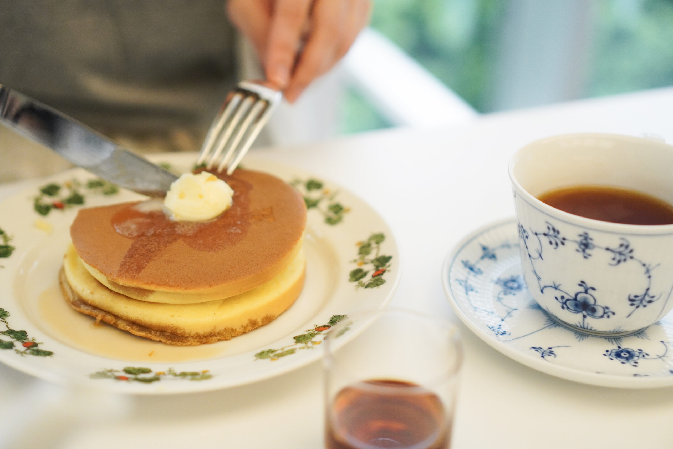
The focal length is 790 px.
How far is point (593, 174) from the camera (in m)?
0.416
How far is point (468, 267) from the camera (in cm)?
42.7
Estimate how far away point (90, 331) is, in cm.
39.2
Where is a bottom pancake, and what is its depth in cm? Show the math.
Pixel: (182, 315)
Opposite edges: (65, 299), (287, 307)
Size in pixels = √((287 − 65)² + (307 − 299)²) = 222 px
Real size ≈ 11.0 cm
Distance from the camera = focal length × real size ÷ size in pixels = 790 × 11.0 ÷ 222 = 39.1 cm
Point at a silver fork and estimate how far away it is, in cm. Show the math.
Pixel: (238, 124)
Opposite edges: (208, 168), (267, 83)
Size in pixels = √((267 − 208)² + (168 − 83)²) = 103 px
Real size ≈ 6.6 cm
Distance from the camera = focal length × real size ÷ size in pixels = 790 × 6.6 ÷ 103 = 50.6 cm
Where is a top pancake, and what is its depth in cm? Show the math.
Pixel: (197, 244)
Opposite edges: (80, 254), (304, 226)
Size in pixels = √((304 − 80)² + (254 − 226)²) = 226 px
Real size ≈ 11.5 cm
Distance from the camera = focal length × real size ÷ size in pixels = 790 × 11.5 ÷ 226 = 40.2 cm
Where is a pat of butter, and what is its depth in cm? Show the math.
Pixel: (198, 197)
Opposite edges: (163, 202), (233, 192)
Size in pixels = √((233 − 163)² + (202 − 192)²) = 71 px
Real size ≈ 3.7 cm
Distance from the camera = focal length × real size ÷ size in pixels = 790 × 3.7 ÷ 71 = 41.2 cm
